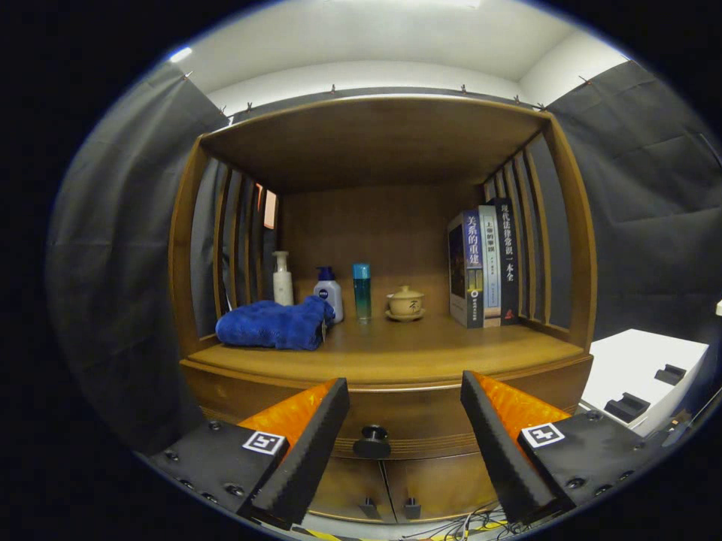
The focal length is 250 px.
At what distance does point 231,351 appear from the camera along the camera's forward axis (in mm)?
338

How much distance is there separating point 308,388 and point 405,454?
15.4cm

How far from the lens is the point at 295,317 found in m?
0.356

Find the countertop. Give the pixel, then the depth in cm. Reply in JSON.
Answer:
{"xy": [395, 350], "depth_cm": 33.7}

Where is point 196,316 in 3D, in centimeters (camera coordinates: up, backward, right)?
(-22.1, -91.1, -75.5)

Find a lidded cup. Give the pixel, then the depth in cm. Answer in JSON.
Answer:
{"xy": [405, 303], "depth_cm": 51.7}

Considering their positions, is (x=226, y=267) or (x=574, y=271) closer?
(x=574, y=271)

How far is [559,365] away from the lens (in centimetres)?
19.9

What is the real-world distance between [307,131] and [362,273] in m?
0.350

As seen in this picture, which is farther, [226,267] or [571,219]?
[226,267]

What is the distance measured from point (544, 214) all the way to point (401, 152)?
0.300 metres

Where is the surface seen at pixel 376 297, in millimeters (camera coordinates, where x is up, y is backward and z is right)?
(-77, -618, 38)

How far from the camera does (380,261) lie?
0.617 metres

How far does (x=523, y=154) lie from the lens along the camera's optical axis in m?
0.351

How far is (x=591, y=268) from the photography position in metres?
0.200

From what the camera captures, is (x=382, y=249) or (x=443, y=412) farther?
(x=382, y=249)

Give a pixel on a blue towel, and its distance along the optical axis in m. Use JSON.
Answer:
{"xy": [274, 324], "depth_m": 0.340}

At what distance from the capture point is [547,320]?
0.996 ft

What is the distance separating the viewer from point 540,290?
0.341 m

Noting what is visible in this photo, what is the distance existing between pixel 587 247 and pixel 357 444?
15.05 inches

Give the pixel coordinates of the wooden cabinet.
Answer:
(567,249)
